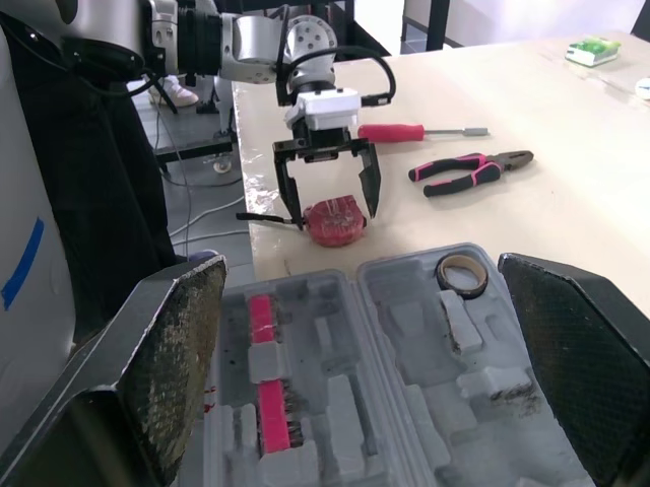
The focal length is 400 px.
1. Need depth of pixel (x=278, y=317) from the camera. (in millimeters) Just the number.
327
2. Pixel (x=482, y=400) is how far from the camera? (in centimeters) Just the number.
26.8
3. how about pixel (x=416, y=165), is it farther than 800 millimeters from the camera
No.
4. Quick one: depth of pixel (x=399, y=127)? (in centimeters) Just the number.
51.1
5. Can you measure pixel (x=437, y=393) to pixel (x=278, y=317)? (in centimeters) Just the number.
13.5
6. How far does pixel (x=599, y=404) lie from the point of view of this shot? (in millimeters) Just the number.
65
